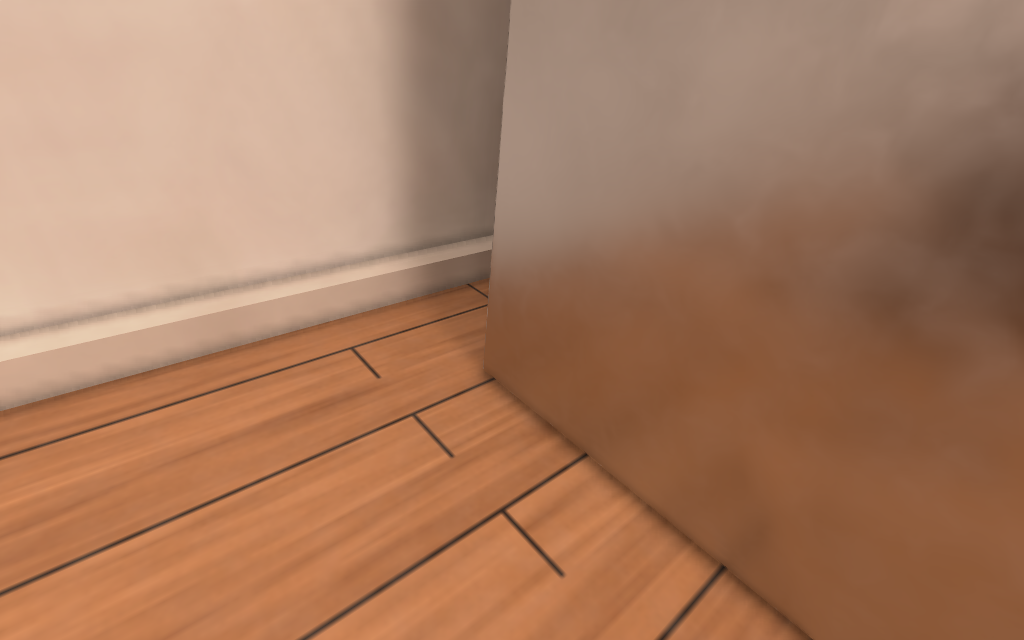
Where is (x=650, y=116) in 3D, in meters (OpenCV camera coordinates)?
(0.165, -0.243, 0.571)

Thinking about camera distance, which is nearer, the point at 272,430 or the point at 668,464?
the point at 668,464

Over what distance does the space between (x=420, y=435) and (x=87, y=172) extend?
2.351ft

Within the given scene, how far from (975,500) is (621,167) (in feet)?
1.612

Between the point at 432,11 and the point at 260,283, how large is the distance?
717 millimetres

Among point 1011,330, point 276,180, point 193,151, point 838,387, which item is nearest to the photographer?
point 1011,330

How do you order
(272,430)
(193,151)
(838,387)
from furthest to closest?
(193,151) → (272,430) → (838,387)

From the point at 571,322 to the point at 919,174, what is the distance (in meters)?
0.460

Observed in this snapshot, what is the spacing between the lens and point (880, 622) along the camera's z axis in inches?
20.66

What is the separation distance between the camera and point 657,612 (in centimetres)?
61.2

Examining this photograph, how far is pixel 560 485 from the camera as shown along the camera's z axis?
77.4cm

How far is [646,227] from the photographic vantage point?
616 millimetres

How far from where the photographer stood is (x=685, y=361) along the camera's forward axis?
0.625 m

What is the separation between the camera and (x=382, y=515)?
0.696 metres

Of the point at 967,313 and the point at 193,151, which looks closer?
the point at 967,313

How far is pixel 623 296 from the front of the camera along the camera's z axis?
0.675 meters

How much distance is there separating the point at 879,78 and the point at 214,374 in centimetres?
107.8

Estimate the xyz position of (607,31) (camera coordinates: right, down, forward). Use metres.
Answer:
(0.116, -0.352, 0.584)

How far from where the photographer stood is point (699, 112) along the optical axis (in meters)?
0.526

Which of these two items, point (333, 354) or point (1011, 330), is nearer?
point (1011, 330)

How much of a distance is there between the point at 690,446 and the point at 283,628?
55.1 centimetres

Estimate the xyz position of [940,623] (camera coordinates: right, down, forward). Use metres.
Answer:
(0.429, 0.304, 0.480)

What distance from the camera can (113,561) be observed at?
604mm
